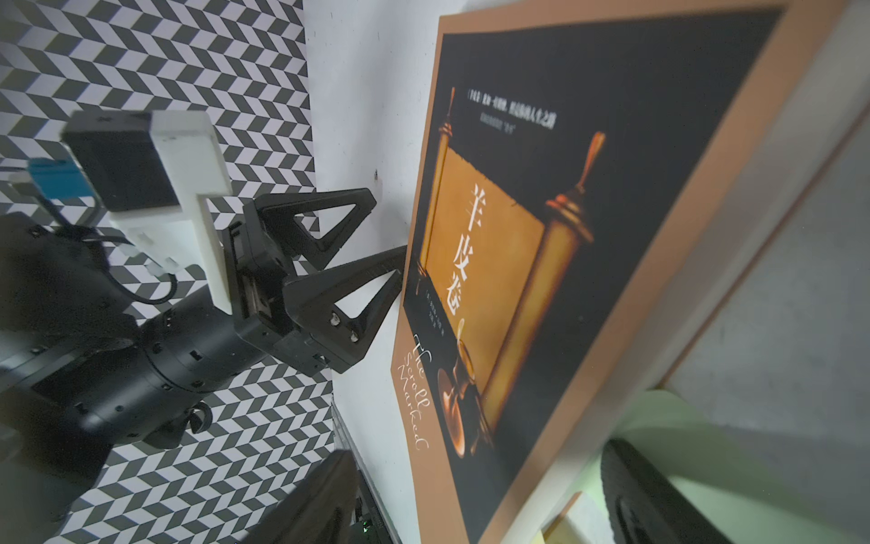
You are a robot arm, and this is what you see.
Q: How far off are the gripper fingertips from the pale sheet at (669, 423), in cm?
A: 6.2 cm.
